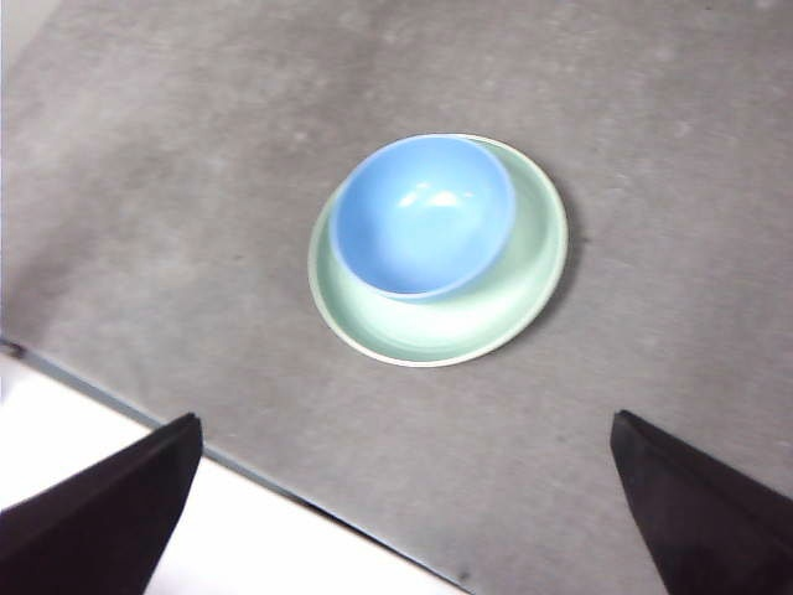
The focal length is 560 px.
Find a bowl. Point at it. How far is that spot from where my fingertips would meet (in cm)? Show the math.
Where the fingertips would meet: at (410, 430), depth ≈ 12.3 cm
Bowl: at (423, 217), depth ≈ 46.2 cm
Ahead = object depth - fingertip depth = 46.2 - 12.3 = 33.9 cm
Right of the fingertips ≈ 1.3 cm
Down from the fingertips ≈ -9.5 cm
Distance = √(ahead² + right² + down²) = √(33.9² + 1.3² + (-9.5)²) = 35.2 cm
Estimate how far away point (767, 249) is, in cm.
37.8
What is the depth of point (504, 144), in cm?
44.1
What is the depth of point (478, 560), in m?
0.355
